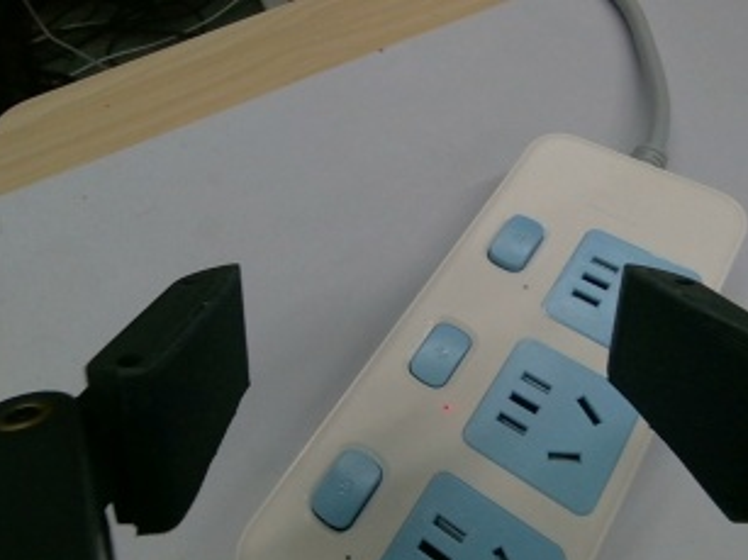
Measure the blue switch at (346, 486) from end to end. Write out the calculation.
Real size ≈ 1.8 cm
Edge pixels: (325, 520), (368, 455)
Apparent size = sqrt((368 - 325)^2 + (520 - 455)^2) = 78 px
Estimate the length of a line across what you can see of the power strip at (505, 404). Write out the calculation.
Real size ≈ 6.9 cm
Edge pixels: (397, 325), (625, 492)
Apparent size = sqrt((625 - 397)^2 + (492 - 325)^2) = 283 px
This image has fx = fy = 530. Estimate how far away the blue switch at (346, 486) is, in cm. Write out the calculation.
Distance = focal length * real size / apparent size = 530 * 1.8 / 78 = 12.2 cm
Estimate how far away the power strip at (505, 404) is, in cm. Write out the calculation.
Distance = focal length * real size / apparent size = 530 * 6.9 / 283 = 12.9 cm
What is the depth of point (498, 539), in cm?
11.8
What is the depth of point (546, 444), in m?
0.127
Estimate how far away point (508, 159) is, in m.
0.211
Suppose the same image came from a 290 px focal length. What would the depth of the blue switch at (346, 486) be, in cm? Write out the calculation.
Distance = focal length * real size / apparent size = 290 * 1.8 / 78 = 6.7 cm
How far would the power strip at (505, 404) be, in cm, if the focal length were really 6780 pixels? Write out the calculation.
Distance = focal length * real size / apparent size = 6780 * 6.9 / 283 = 165.3 cm
